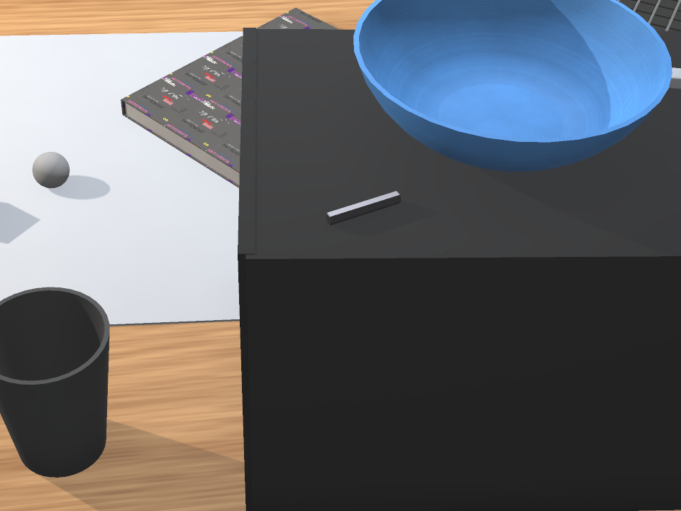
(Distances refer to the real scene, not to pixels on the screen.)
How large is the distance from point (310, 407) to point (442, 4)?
25.2 centimetres

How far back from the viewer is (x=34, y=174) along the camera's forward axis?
3.106 feet

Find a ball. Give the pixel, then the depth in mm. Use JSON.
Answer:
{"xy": [50, 169], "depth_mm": 941}

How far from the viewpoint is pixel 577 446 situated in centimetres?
69.6

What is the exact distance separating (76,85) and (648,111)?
0.625 meters

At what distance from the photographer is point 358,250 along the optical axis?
0.590 meters

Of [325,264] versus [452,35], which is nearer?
[325,264]

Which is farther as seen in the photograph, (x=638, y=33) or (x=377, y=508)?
(x=377, y=508)

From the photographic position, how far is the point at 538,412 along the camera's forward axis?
2.209 feet

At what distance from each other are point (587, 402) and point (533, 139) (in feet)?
0.573

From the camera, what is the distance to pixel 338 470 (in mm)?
701

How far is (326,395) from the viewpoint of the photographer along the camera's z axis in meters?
0.654

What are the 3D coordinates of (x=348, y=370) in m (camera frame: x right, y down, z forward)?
(0.004, 0.063, 0.641)

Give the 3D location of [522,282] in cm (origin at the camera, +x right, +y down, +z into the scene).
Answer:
(9.4, 1.4, 60.2)

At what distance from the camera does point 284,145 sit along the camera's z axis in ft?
2.143

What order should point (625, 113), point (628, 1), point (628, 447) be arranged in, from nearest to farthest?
point (625, 113)
point (628, 447)
point (628, 1)

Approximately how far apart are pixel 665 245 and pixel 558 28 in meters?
0.170

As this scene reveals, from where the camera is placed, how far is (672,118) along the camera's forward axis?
68.6cm
